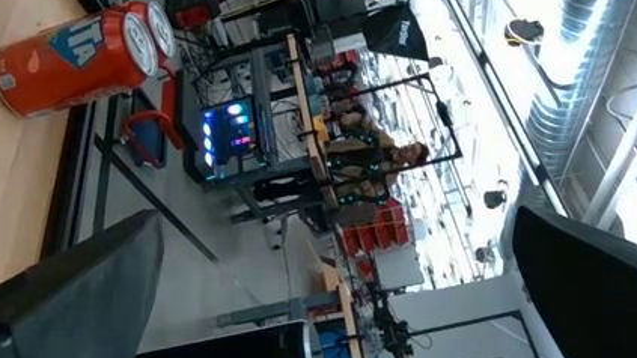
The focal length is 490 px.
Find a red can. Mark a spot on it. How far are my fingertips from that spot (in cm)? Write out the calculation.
Where the fingertips would meet: pixel (331, 232), depth ≈ 10.9 cm
Red can: pixel (86, 60), depth ≈ 38.9 cm
Ahead = object depth - fingertip depth = 38.9 - 10.9 = 28.0 cm
Right of the fingertips ≈ -16.8 cm
Down from the fingertips ≈ -8.9 cm
Straight-line distance = √(ahead² + right² + down²) = √(28.0² + (-16.8)² + (-8.9)²) = 33.8 cm
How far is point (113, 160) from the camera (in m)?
2.380
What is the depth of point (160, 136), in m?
2.762
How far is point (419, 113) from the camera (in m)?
4.476
